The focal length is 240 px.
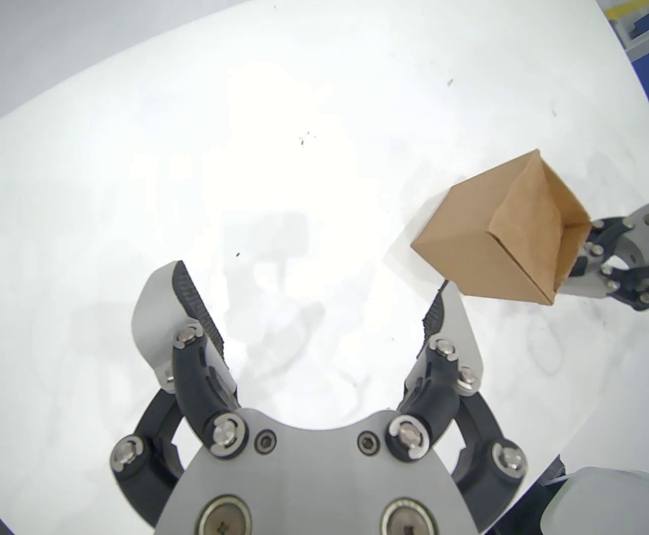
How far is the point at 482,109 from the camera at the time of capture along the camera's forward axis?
0.813ft

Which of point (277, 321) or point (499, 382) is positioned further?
point (499, 382)

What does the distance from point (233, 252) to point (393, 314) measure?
148 millimetres

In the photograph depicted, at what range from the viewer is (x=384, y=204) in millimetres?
220

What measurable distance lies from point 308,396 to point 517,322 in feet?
0.769

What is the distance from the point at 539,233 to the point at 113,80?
0.343 m

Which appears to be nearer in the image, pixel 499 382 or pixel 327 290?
pixel 327 290

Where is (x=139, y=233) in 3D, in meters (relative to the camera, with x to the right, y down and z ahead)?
(-0.133, -0.030, 0.178)

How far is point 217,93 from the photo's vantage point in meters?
0.191

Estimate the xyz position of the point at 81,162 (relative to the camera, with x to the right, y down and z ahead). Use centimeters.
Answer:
(-17.5, -8.3, 16.9)

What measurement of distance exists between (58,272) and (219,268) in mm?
115

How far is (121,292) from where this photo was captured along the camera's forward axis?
0.572 ft

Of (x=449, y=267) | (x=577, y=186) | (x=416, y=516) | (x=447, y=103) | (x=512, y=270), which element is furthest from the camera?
(x=577, y=186)

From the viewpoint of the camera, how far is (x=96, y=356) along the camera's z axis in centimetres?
17.0

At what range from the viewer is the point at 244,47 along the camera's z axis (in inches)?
7.71

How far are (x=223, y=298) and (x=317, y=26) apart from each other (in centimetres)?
25.9

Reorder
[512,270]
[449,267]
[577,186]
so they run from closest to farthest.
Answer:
[512,270]
[449,267]
[577,186]

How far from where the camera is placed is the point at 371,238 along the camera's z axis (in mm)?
217

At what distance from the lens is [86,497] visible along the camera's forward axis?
0.164 m

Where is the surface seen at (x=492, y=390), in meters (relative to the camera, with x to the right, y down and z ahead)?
(0.183, 0.121, 0.243)

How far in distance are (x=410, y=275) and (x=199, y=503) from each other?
21.5 centimetres

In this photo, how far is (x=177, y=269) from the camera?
9.6 centimetres
